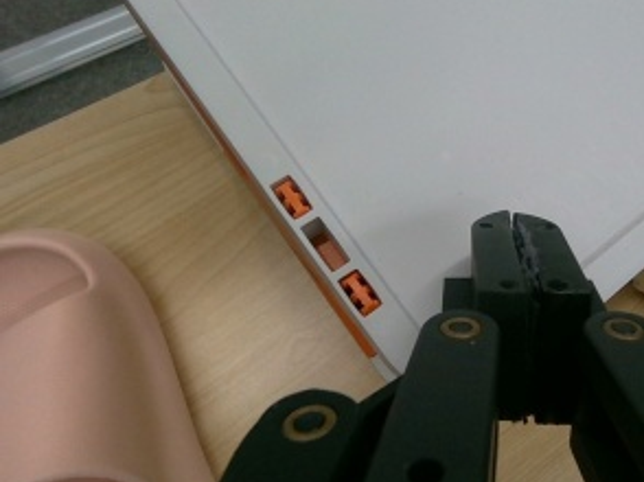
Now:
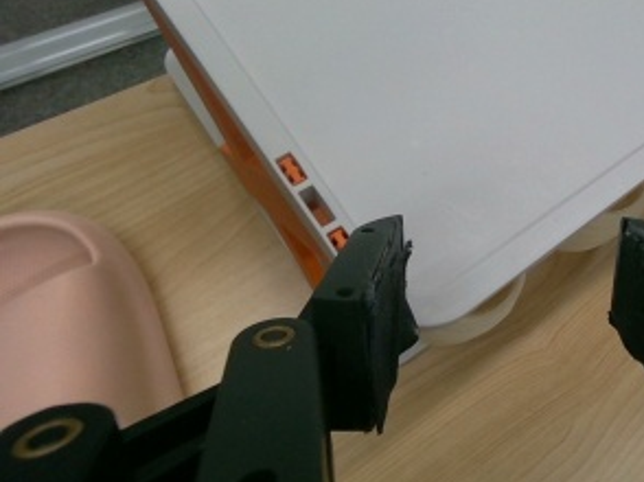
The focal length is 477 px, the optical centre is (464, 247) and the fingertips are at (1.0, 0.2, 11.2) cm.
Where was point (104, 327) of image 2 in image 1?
[102, 359]
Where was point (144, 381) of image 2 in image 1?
[150, 413]
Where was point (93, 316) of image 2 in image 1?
[89, 348]
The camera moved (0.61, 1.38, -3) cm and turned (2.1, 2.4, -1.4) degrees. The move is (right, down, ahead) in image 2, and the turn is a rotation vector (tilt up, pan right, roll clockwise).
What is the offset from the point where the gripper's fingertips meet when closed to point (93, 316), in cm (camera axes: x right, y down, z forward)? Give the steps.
Same point in image 1: (89, 348)
Lens distortion: small
Without the rotation = (89, 348) rotated by (-2.1, -2.4, 1.4) degrees = (49, 360)
Shift in x = 49 - 93 = -44 px
Pixels from centre = 49 - 464 = -415 px
Depth = (focal length * move right - pixels from centre * move ahead) / shift = (477 * 0.61 - (-415) * (-3)) / (-44) = (290.97 - 1245) / (-44) = -954.03 / (-44) = 21.7 cm
Right of the camera ~ -17.1 cm
Down from the camera ~ 3.1 cm
Offset = (right, down, depth) - fingertips = (-17.1, 3.1, 21.7) - (1.0, 0.2, 11.2) = (-18.1, 2.9, 10.5) cm
Between the fingers? no
